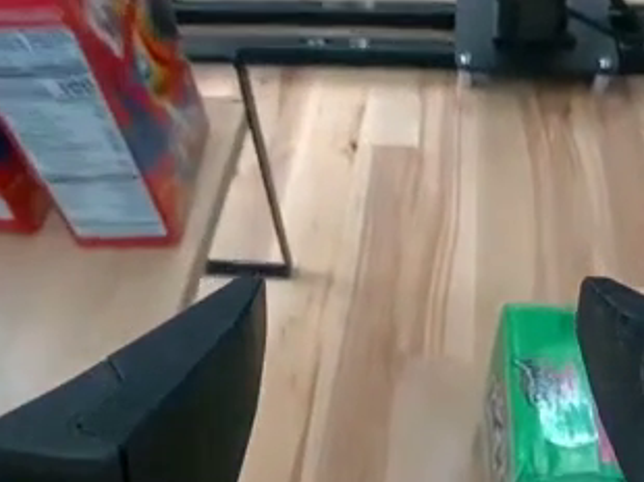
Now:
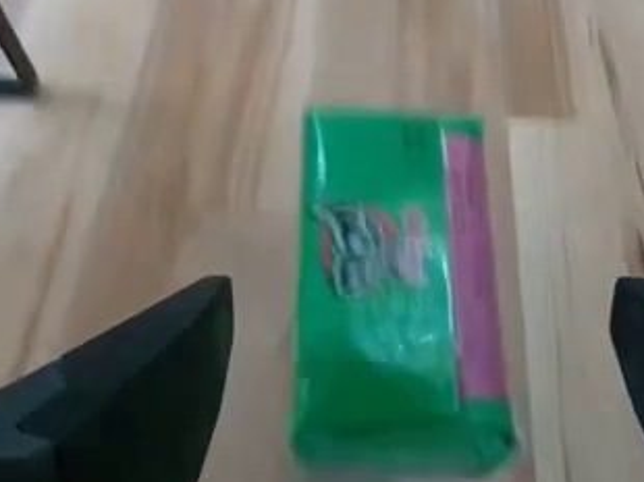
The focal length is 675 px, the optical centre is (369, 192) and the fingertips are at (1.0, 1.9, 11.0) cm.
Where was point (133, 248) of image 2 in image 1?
[364, 383]
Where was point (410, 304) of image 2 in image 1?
[573, 416]
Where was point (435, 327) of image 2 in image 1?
[587, 431]
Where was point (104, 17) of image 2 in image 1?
[330, 220]
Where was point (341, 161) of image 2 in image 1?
[526, 336]
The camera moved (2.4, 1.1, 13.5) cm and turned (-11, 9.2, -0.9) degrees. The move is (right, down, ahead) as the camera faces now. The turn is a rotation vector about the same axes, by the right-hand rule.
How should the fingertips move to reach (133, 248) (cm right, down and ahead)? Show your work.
Same point in image 1: (364, 383)
Lens distortion: small
With the camera's turn undone = (364, 383) rotated by (11, -9.2, 0.9) degrees = (254, 249)
Disparity in x = 254 - 133 = 121 px
Pixels from centre = 254 - 369 = -115 px
Depth = (focal length * move right - pixels from centre * move ahead) / disparity = (675 * 2.4 - (-115) * 13.5) / 121 = (1620 - (-1552.5)) / 121 = 3172.5 / 121 = 26.2 cm
Right of the camera = (x - centre x) * depth / focal length = (133 - 369) * 26.2 / 675 = -9.2 cm
Down from the camera = (y - centre y) * depth / focal length = (248 - 192) * 26.2 / 675 = 2.2 cm
From the fingertips = (right, down, depth) - fingertips = (-9.2, 2.2, 26.2) - (1.0, 1.9, 11.0) = (-10.2, 0.3, 15.2) cm
Would closing now pinch that exact spot? no
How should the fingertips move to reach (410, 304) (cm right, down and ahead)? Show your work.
Same point in image 1: (573, 416)
Lens distortion: small
With the camera's turn undone = (573, 416) rotated by (11, -9.2, 0.9) degrees = (451, 276)
Disparity in x = 451 - 410 = 41 px
Pixels from centre = 451 - 369 = 82 px
Depth = (focal length * move right - pixels from centre * move ahead) / disparity = (675 * 2.4 - 82 * 13.5) / 41 = (1620 - 1107) / 41 = 513 / 41 = 12.5 cm
Right of the camera = (x - centre x) * depth / focal length = (410 - 369) * 12.5 / 675 = 0.8 cm
Down from the camera = (y - centre y) * depth / focal length = (304 - 192) * 12.5 / 675 = 2.1 cm
From the fingertips = (right, down, depth) - fingertips = (0.8, 2.1, 12.5) - (1.0, 1.9, 11.0) = (-0.2, 0.2, 1.5) cm
Would closing now pinch that exact spot? maybe
